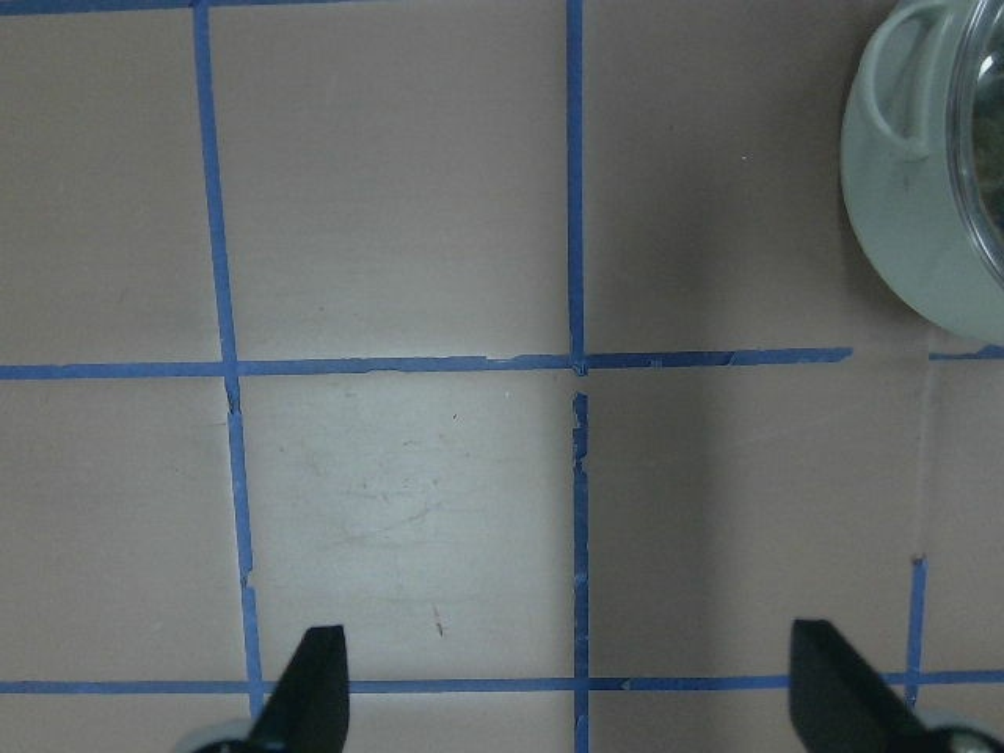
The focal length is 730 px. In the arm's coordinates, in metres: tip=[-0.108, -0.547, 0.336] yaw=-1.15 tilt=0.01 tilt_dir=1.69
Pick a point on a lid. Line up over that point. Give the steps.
Lid: pixel (978, 77)
Where the gripper would land: (533, 408)
Offset right in the image ≈ 0.211 m
Offset up in the image ≈ 0.174 m
Image right, in the arm's axes = (cos(yaw), sin(yaw)) = (cos(-1.15), sin(-1.15)) = (0.408, -0.913)
Image up, in the arm's axes = (-sin(yaw), cos(yaw)) = (0.913, 0.408)
Move = offset right × image right + offset up × image up = 0.211 × (0.408, -0.913) + 0.174 × (0.913, 0.408) = (0.245, -0.122) m
New position = tip + move = (-0.108, -0.547) + (0.245, -0.122) = (0.137, -0.669) m
Length of the move = √(0.245² + (-0.122)²) = 0.274 m
Lined up to begin with (within 0.02 m)? 0.274 ≥ 0.02, so no
